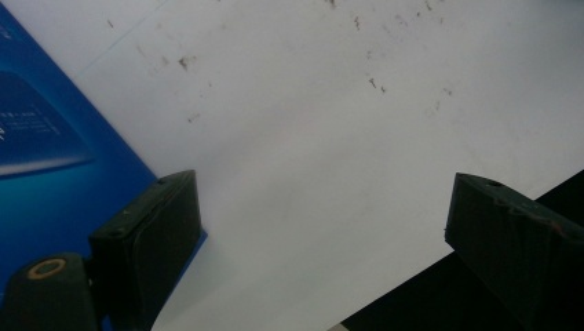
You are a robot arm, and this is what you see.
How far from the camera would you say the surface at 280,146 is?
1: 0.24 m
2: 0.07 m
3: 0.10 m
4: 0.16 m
1
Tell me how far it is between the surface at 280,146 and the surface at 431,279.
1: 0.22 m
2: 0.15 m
1
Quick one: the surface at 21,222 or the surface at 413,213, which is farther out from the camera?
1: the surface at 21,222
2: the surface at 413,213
2
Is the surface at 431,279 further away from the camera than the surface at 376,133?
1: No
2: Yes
2
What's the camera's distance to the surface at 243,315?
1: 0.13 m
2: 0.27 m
2
